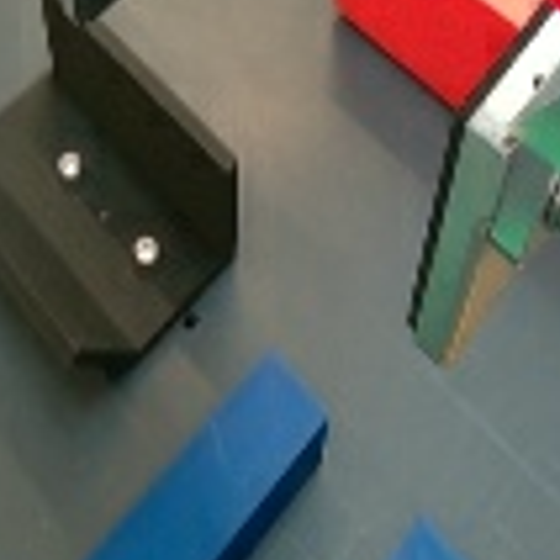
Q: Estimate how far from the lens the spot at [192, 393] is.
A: ~33.0 cm
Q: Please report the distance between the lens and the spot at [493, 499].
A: ~31.9 cm
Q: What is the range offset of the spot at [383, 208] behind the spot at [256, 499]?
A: ~9.7 cm
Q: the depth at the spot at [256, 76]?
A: ~40.7 cm
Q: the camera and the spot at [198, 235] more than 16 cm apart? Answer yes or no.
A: yes
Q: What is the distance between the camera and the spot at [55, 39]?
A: ~37.2 cm
